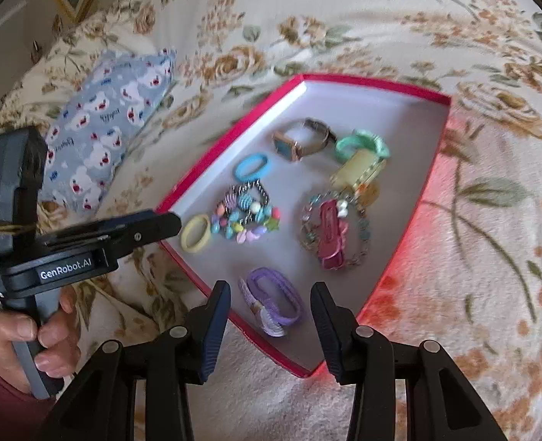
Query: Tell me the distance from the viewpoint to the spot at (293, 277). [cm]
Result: ~16.7 cm.
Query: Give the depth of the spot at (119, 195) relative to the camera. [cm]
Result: ~43.0 cm.
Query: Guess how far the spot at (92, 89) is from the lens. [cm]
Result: ~44.3 cm.
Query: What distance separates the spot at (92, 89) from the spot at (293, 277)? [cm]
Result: ~71.4 cm.
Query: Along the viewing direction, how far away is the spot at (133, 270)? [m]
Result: ~0.268 m.
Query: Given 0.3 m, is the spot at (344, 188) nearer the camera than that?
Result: Yes.
